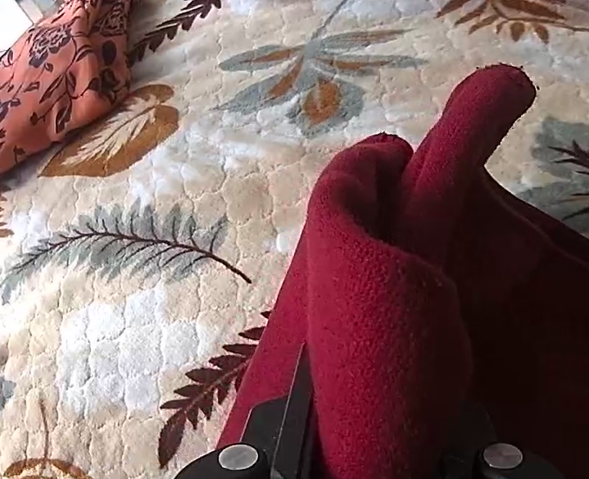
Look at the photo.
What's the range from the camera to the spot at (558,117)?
28.4 centimetres
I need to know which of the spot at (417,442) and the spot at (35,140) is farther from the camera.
the spot at (35,140)
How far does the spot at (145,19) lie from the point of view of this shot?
53.6 centimetres
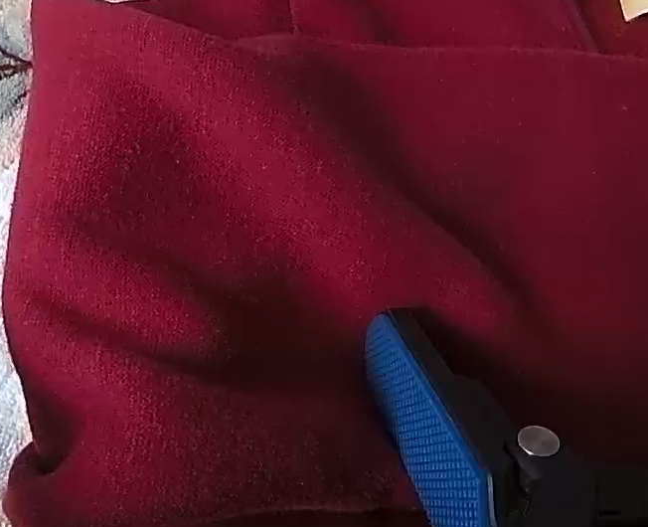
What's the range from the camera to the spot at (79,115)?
11.8 centimetres
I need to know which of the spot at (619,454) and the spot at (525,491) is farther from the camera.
the spot at (619,454)
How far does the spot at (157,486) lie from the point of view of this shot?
9.5 centimetres
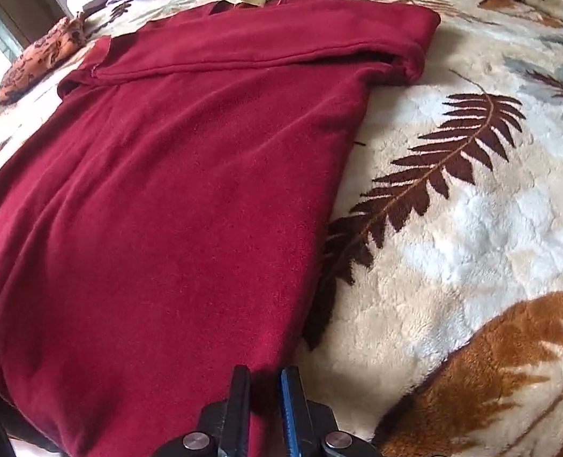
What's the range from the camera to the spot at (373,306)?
13.1 centimetres
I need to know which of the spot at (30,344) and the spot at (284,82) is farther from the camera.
the spot at (284,82)
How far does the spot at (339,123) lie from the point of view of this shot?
18.5 centimetres
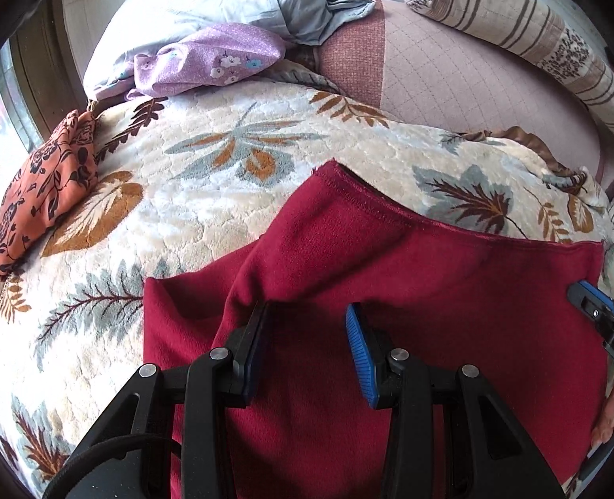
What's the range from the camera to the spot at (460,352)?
12.4 centimetres
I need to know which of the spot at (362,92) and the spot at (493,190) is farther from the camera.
the spot at (362,92)
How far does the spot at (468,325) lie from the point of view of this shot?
13.0 centimetres
